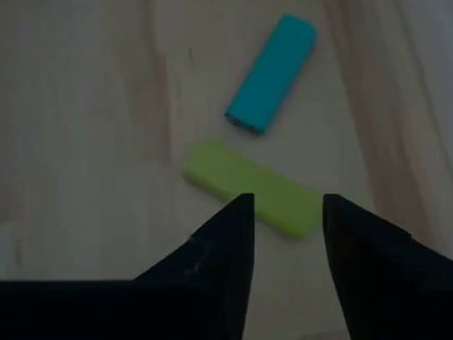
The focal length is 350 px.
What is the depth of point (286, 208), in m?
0.182
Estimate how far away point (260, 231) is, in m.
0.191
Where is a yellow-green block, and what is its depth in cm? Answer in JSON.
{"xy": [281, 199], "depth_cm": 18.3}
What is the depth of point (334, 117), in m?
0.210
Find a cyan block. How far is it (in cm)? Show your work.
Pixel: (272, 88)
Edge pixels: (254, 63), (292, 85)
Span in the image = √((292 - 254)² + (85 - 63)²) = 44 px
Actual span ≈ 2.6 cm
Depth = focal length × actual span / span in the image = 350 × 2.6 / 44 = 20.7 cm
